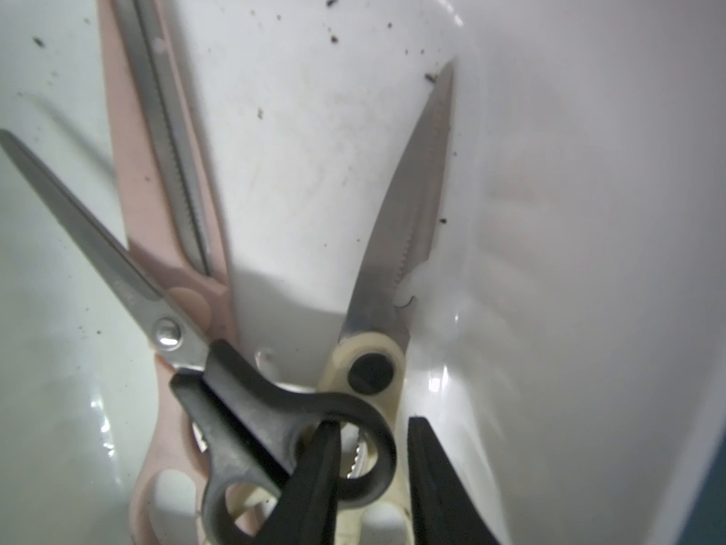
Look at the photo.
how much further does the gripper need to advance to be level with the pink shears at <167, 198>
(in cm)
2.8 cm
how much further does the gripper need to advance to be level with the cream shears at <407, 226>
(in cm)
2.4 cm
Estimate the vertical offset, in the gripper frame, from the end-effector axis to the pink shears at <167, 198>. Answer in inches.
Up 2.5 in
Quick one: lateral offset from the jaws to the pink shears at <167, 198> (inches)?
Left 2.5 in
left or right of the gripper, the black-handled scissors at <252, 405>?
Left
